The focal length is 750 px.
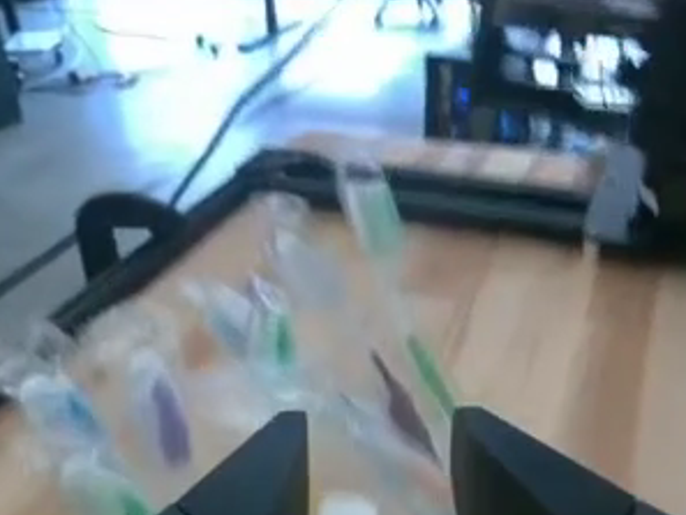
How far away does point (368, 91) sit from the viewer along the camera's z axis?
3.576 metres

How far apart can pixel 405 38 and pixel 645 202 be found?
3.986 m

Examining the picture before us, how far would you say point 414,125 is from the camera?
313.3 centimetres

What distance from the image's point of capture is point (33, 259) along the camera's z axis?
2.409 m

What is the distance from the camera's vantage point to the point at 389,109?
10.910 feet

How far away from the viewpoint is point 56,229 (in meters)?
2.591

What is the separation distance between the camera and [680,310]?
0.510m

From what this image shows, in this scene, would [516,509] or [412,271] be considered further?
[412,271]

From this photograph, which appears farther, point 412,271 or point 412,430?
point 412,271

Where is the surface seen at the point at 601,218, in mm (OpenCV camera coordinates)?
(199, -30, 587)

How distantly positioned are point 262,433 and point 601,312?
0.458m

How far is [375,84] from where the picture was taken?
367.6cm

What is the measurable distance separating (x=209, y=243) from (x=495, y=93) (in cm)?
42.5

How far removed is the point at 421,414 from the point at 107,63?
434.5cm

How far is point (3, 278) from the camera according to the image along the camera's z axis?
230.9 centimetres

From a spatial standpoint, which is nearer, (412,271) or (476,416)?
(476,416)

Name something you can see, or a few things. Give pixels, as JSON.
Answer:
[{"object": "holder", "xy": [266, 347]}]

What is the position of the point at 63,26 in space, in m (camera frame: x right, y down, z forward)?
(-1.758, -1.446, 4.726)
